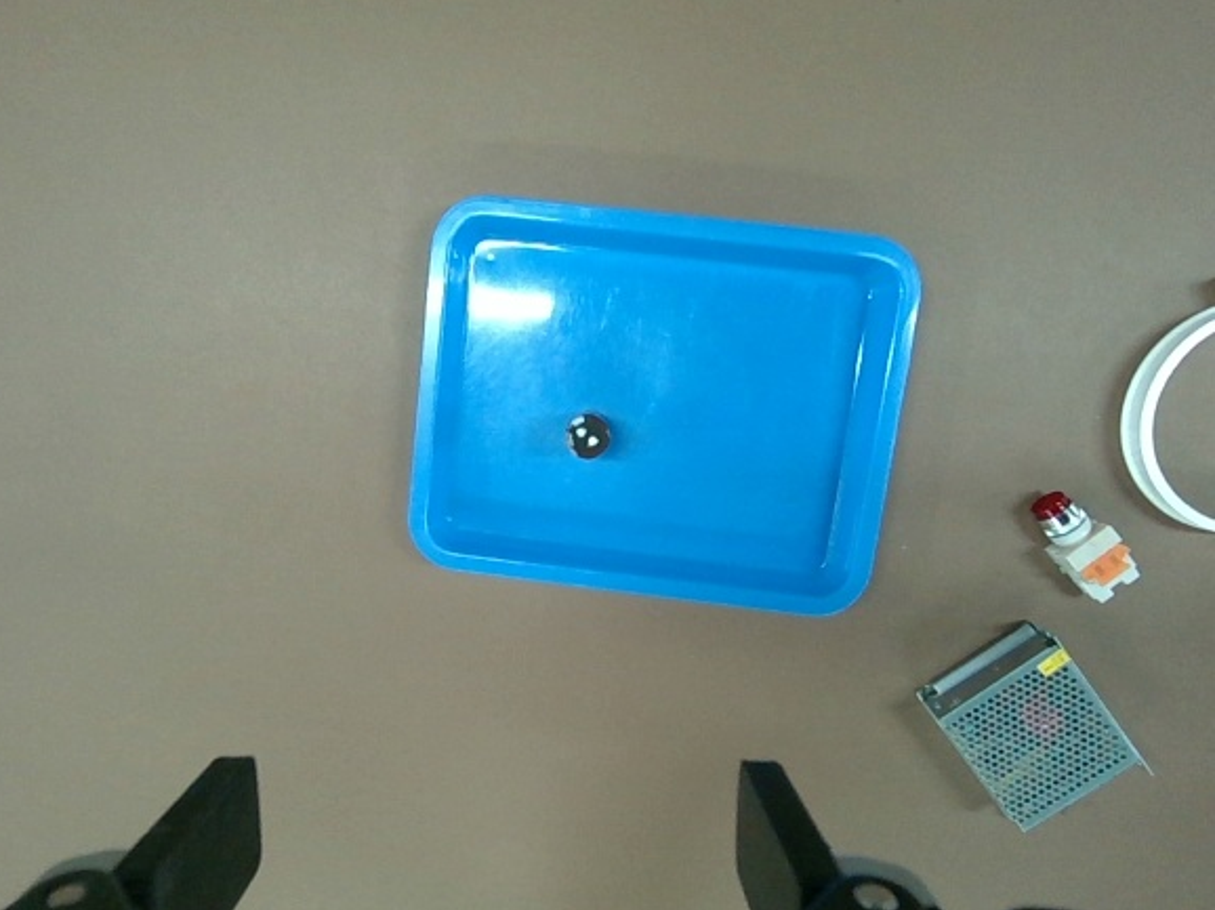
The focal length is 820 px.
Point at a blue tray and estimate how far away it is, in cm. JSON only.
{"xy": [740, 352], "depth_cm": 58.7}
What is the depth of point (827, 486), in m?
0.597
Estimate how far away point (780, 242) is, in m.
0.547
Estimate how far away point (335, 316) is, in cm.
60.4
